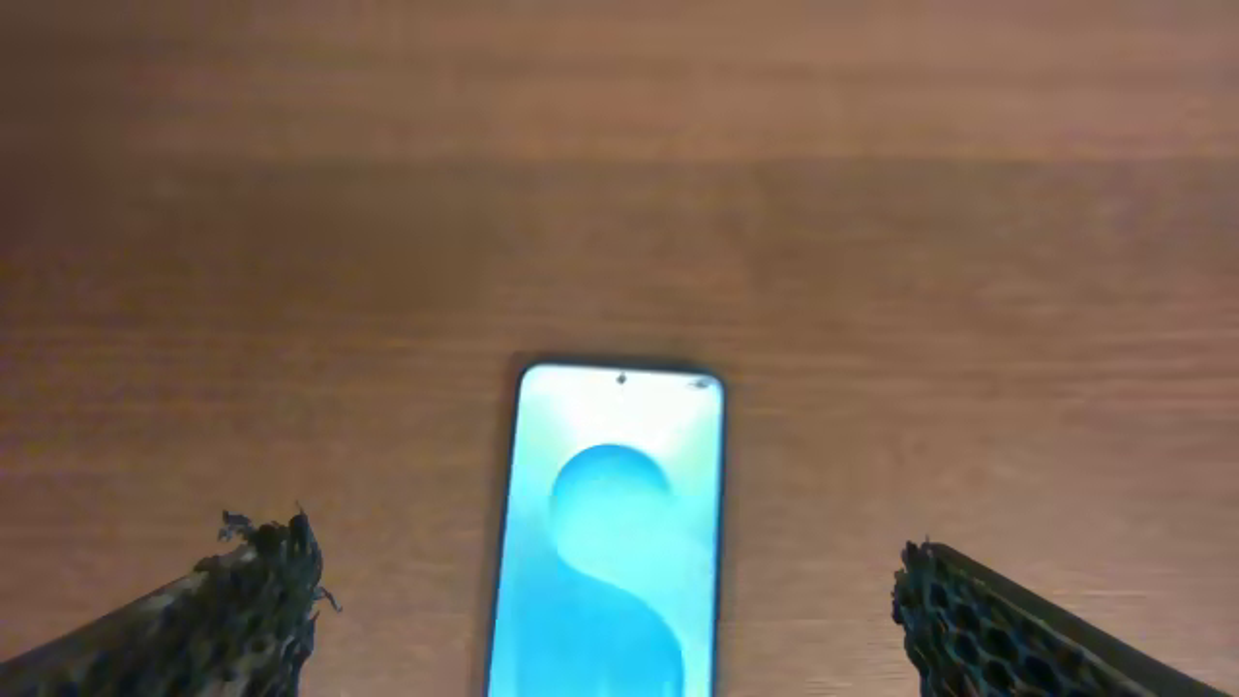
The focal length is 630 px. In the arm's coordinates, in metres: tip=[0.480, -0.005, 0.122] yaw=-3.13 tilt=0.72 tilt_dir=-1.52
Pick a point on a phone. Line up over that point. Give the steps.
Phone: pixel (610, 523)
Going straight down, the gripper lands at: (629, 541)
Offset right in the image ≈ -0.007 m
Offset up in the image ≈ 0.006 m
Image right, in the arm's axes = (cos(yaw), sin(yaw)) = (cos(-3.13), sin(-3.13)) = (-1.000, -0.012)
Image up, in the arm's axes = (-sin(yaw), cos(yaw)) = (0.012, -1.000)
Move = offset right × image right + offset up × image up = -0.007 × (-1.000, -0.012) + 0.006 × (0.012, -1.000) = (0.007, -0.006) m
New position = tip + move = (0.480, -0.005) + (0.007, -0.006) = (0.487, -0.011) m
Length of the move = √(0.007² + (-0.006)²) = 0.009 m
Lined up before the move (within 0.02 m)? 0.009 < 0.02, so yes
